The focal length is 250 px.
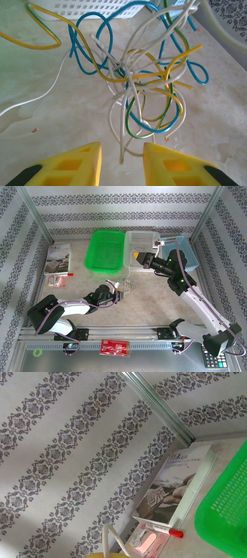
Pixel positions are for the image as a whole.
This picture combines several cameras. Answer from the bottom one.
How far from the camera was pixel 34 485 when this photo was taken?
0.721m

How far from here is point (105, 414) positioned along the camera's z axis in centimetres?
82.2

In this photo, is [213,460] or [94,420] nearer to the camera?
[213,460]

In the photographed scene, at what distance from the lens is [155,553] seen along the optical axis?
26.08 inches

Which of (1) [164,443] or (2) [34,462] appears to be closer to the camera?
(2) [34,462]

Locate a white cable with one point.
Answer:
[107, 539]

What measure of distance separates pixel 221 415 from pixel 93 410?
38.9 cm

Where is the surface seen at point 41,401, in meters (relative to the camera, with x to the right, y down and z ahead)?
(-0.241, -0.186, 0.725)

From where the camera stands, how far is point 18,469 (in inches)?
27.53

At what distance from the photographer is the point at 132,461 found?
0.873 metres

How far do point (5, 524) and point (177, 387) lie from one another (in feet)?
2.145

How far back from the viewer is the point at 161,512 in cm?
69.8

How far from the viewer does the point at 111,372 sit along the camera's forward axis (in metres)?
0.828

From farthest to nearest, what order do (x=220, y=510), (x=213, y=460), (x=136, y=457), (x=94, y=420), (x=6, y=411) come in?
(x=136, y=457) → (x=94, y=420) → (x=213, y=460) → (x=6, y=411) → (x=220, y=510)

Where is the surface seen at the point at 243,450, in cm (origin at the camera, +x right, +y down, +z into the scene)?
(24.8, -2.9, 54.0)

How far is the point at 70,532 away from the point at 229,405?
0.598m

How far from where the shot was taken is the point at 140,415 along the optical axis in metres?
0.883

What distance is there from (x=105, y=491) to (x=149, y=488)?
0.475ft
